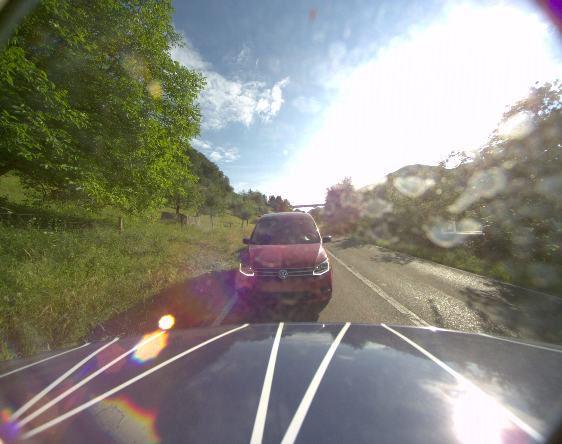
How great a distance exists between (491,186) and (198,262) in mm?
9834

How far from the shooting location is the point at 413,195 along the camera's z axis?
753 inches

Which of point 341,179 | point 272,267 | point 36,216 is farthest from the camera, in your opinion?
point 341,179

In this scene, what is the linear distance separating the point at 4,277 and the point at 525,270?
42.0 feet

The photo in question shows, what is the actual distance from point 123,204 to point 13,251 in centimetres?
338

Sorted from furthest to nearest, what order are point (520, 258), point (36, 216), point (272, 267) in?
point (36, 216) > point (520, 258) > point (272, 267)

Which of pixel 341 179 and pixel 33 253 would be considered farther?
pixel 341 179

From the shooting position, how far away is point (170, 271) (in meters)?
5.77

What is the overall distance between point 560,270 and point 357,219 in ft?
68.0

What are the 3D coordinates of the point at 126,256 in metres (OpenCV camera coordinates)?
(-4.93, 1.03, 6.24)

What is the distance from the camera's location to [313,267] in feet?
10.9

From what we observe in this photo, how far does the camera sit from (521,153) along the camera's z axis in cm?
596

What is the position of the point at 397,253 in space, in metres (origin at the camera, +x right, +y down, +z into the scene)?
(5.33, 1.37, 9.07)

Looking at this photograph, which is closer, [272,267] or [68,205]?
[272,267]

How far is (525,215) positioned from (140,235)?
1282 centimetres

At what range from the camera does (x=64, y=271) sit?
4.19 m

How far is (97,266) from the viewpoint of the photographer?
4.92 meters

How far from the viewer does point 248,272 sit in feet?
10.7

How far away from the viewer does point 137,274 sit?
17.0 feet

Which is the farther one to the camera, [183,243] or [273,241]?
[183,243]

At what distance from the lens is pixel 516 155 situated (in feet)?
19.7

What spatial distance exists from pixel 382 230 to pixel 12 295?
1748cm

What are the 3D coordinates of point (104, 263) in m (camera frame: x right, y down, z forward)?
(-4.74, 1.04, 5.26)
